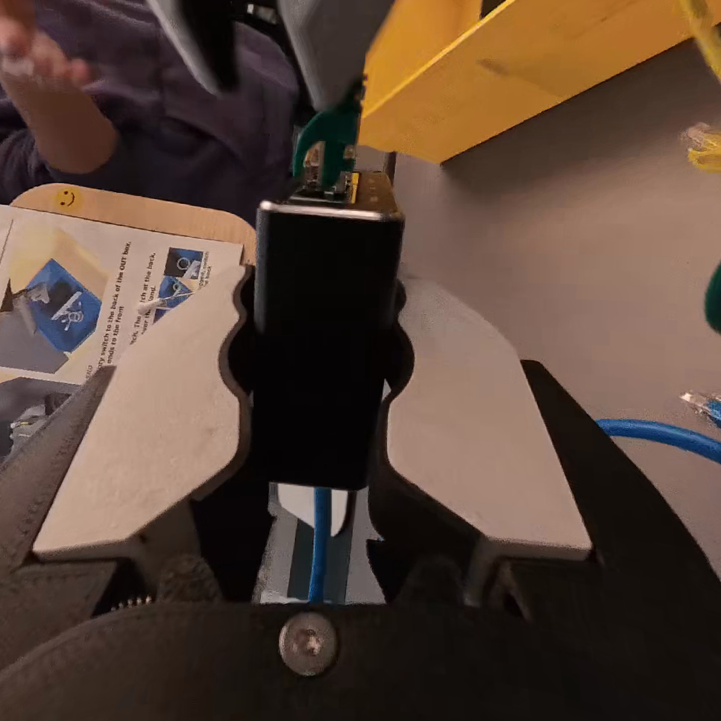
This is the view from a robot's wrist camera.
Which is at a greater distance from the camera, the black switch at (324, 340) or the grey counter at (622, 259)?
the grey counter
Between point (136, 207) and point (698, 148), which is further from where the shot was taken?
point (136, 207)
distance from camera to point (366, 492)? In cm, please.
45.7 centimeters
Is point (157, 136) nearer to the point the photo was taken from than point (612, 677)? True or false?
false
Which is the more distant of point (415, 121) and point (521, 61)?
point (415, 121)
